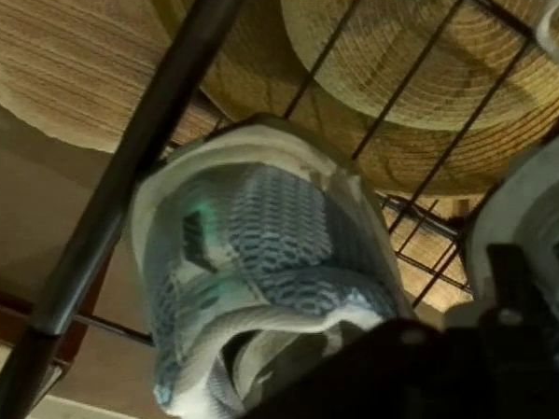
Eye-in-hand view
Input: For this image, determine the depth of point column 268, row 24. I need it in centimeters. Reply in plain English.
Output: Measured from the camera, point column 268, row 24 is 38.5 centimeters away.
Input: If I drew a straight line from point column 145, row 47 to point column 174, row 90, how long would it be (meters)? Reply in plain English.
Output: Measured in 3D, the distance from point column 145, row 47 to point column 174, row 90 is 0.333 meters.
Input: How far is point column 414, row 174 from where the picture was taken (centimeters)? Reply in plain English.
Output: Seen from the camera, point column 414, row 174 lies at a depth of 36.3 centimeters.
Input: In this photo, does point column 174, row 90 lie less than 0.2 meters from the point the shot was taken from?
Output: no
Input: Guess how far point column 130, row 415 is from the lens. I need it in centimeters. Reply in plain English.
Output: Along the camera's viewing axis, point column 130, row 415 is 177.5 centimeters out.
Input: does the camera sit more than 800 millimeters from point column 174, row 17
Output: no
